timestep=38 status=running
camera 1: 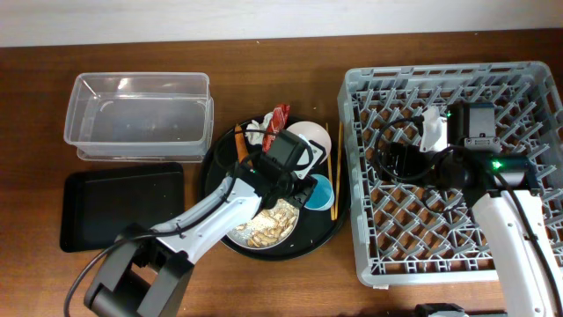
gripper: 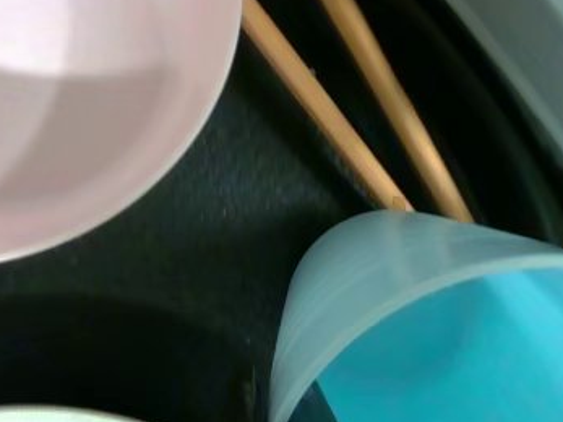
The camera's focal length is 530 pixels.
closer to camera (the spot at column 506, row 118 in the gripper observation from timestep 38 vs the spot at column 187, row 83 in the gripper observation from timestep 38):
The spot at column 187, row 83 in the gripper observation from timestep 38
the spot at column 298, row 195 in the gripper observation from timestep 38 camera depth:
6.7 inches
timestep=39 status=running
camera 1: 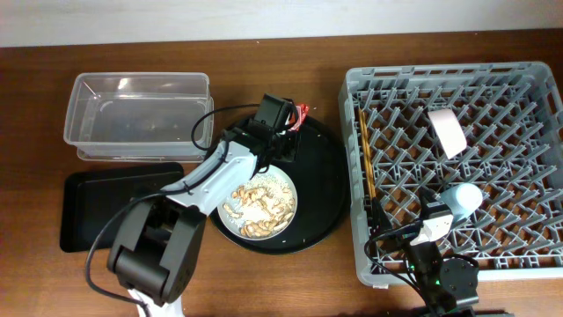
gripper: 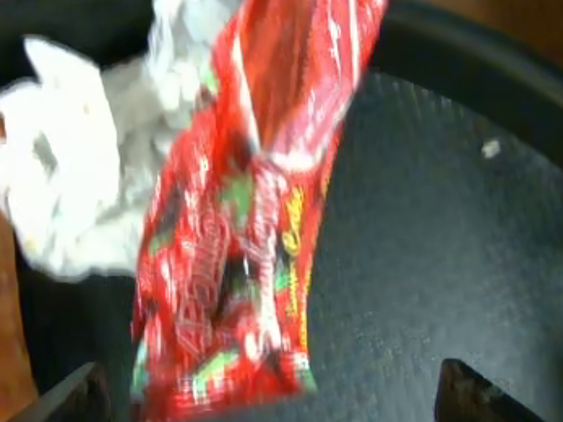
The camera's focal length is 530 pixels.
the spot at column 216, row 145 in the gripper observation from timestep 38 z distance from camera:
6.5 inches
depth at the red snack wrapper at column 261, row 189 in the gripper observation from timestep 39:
5.1 inches
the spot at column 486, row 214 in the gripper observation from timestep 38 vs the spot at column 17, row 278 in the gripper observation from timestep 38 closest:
The spot at column 17, row 278 in the gripper observation from timestep 38
